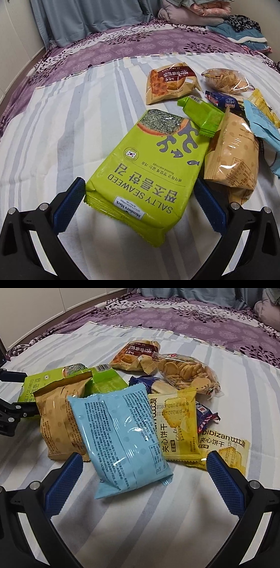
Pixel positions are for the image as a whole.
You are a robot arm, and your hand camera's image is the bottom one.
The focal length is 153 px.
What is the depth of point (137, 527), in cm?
11.0
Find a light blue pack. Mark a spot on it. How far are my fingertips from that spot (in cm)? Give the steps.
Where the fingertips would meet: at (145, 451), depth ≈ 12.9 cm
Light blue pack: at (120, 436), depth ≈ 12.6 cm
Ahead = object depth - fingertip depth = 12.6 - 12.9 = -0.3 cm
Right of the fingertips ≈ -2.1 cm
Down from the fingertips ≈ -1.3 cm
Distance = √(ahead² + right² + down²) = √((-0.3)² + (-2.1)² + (-1.3)²) = 2.5 cm
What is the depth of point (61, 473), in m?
0.077
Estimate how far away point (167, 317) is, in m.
0.686
